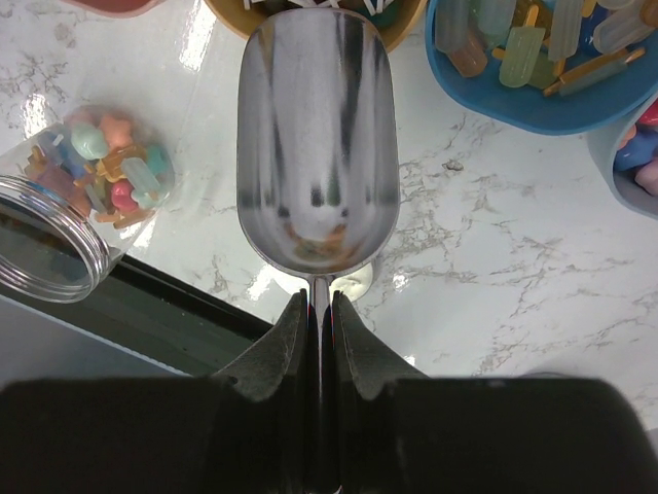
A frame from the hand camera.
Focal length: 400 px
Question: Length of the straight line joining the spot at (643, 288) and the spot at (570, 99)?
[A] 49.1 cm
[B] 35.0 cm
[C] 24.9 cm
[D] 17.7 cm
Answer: D

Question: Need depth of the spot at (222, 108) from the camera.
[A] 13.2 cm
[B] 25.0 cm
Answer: B

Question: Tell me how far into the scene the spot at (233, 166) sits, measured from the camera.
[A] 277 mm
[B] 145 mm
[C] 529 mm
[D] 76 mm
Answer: A

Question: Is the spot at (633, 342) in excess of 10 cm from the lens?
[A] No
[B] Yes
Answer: B

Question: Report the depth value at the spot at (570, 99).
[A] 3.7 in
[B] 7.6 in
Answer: B

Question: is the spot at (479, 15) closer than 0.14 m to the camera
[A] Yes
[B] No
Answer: B

